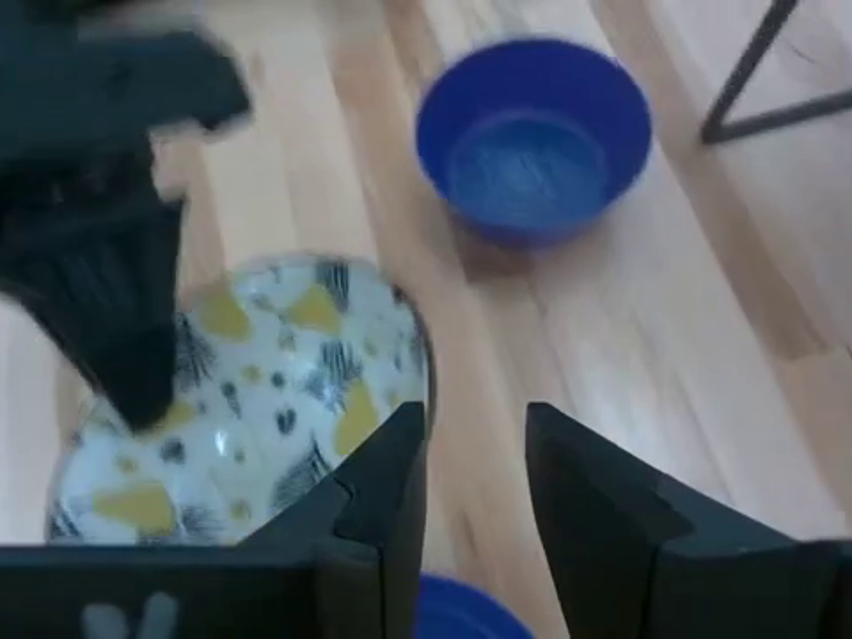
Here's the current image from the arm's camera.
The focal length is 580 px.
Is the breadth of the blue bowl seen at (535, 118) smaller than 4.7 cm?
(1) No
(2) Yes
1
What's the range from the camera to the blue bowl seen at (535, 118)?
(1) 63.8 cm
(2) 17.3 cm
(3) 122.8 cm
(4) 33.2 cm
4
